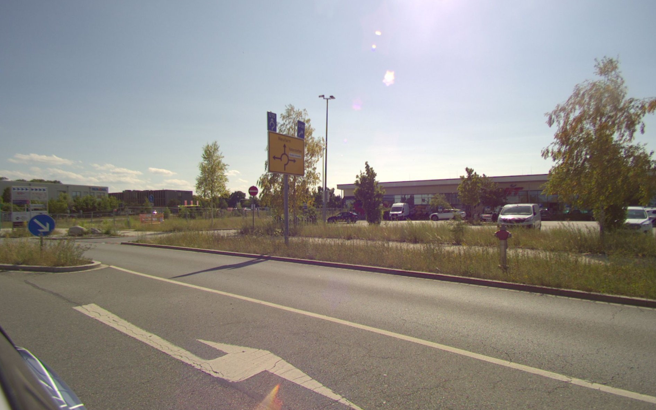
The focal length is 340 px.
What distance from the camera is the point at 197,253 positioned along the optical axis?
490 inches

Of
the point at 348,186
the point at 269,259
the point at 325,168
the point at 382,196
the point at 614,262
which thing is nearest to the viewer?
the point at 614,262

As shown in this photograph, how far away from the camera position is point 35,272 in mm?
8238

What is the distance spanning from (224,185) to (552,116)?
21.8 m

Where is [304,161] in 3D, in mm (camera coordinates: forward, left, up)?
(12997, 877, 1588)

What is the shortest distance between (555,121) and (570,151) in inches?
51.8

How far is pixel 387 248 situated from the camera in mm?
10776

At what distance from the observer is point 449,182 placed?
5603 centimetres

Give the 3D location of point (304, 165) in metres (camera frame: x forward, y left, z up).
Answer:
(12.83, 0.88, 1.42)

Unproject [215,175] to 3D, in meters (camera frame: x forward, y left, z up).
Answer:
(26.75, 8.83, 2.26)

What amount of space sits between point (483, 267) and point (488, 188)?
2172 inches

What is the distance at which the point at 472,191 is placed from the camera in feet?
118

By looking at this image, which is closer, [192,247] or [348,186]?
[192,247]

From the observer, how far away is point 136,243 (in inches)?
618

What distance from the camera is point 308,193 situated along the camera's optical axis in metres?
21.1

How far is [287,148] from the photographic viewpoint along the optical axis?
40.8 feet

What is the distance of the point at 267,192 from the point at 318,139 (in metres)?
4.43

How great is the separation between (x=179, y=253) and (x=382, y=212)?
15217 millimetres

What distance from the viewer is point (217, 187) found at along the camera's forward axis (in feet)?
87.2

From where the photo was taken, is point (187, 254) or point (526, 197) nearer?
point (187, 254)

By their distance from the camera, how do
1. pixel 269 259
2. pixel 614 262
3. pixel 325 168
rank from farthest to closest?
pixel 325 168, pixel 269 259, pixel 614 262

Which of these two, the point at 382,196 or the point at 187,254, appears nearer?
the point at 187,254

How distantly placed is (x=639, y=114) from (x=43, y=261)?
17791mm
